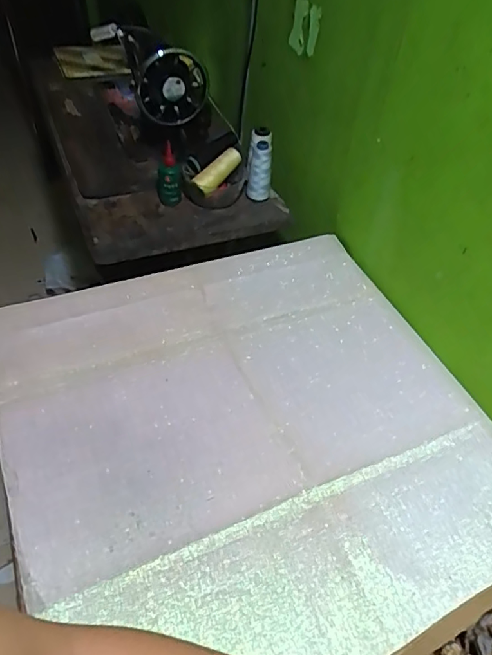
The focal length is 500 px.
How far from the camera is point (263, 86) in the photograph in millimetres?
1142

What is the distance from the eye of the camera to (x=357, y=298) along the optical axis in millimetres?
835

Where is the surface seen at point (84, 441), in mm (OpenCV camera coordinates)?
(-201, 142, 627)

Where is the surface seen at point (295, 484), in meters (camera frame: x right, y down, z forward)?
(0.059, 0.189, 0.606)

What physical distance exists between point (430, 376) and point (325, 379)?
15.7 centimetres

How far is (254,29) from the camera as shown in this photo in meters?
1.069

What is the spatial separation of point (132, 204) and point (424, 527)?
782 mm

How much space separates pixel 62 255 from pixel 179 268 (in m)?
1.112

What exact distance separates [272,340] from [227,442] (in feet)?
0.604

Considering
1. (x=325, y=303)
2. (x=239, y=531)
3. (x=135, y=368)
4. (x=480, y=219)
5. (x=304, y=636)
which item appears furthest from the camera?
(x=325, y=303)

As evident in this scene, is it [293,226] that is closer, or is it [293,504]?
[293,504]

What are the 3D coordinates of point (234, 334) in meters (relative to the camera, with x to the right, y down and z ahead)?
(-0.017, 0.011, 0.766)

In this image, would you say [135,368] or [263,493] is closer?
[263,493]

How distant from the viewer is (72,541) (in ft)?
1.780

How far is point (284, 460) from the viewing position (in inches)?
24.63

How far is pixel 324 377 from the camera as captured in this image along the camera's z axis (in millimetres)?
728

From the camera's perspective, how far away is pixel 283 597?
20.39 inches

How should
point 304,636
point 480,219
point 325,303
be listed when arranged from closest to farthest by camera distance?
point 304,636 < point 480,219 < point 325,303

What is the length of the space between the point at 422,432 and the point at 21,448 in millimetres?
513

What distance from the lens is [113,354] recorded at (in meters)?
0.719

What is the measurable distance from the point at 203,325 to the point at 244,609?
0.393 meters

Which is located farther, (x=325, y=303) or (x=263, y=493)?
(x=325, y=303)

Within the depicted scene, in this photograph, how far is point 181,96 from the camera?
3.304 ft
